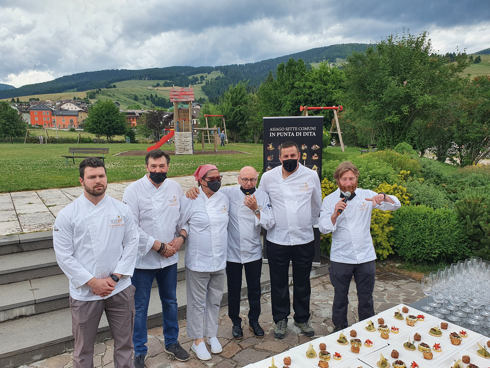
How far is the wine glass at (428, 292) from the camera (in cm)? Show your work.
Edge pixels: (426, 274), (427, 311)
Real size ≈ 36.7 cm
Size in the image = √((427 − 426)² + (311 − 274)²) = 37 px
Focal length ≈ 320 px
Distance from the camera = focal length × real size ÷ size in the image = 320 × 36.7 ÷ 37 = 317.4 cm
